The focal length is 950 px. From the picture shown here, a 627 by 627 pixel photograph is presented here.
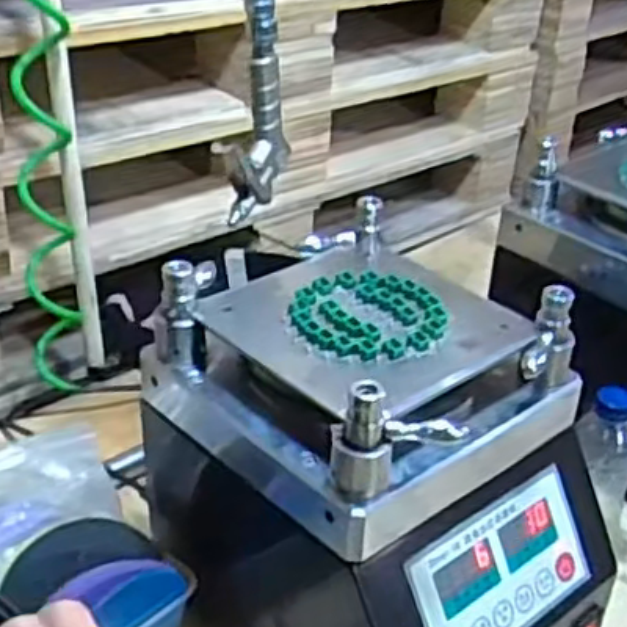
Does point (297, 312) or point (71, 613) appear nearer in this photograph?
point (71, 613)

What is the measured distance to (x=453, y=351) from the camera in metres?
0.605

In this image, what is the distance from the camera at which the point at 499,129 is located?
4.964 ft

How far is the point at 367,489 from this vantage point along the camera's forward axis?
534mm

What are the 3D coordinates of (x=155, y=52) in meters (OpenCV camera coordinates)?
(-0.206, -0.342, 1.286)

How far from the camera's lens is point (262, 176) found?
0.731 meters

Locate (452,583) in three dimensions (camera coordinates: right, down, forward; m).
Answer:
(0.086, 0.168, 0.578)

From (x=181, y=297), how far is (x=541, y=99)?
42.56 inches

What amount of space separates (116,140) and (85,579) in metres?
0.557

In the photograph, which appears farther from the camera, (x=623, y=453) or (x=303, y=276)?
(x=623, y=453)

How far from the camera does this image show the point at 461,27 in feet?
4.644

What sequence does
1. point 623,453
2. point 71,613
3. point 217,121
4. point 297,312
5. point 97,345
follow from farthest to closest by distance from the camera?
1. point 217,121
2. point 97,345
3. point 623,453
4. point 297,312
5. point 71,613

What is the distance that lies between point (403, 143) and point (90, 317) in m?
0.611

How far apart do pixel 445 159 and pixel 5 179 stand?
0.698 metres

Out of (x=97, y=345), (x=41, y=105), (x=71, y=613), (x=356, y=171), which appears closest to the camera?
(x=71, y=613)

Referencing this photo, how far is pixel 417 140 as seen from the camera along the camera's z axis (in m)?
1.434

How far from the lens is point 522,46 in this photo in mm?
1480

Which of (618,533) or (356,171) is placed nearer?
(618,533)

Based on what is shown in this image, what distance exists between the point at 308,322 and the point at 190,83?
0.678 meters

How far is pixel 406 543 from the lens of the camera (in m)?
0.559

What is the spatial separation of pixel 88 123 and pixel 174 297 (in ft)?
1.656

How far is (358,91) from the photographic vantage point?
1252 mm

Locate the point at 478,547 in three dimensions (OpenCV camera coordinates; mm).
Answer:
(106, 151, 600)
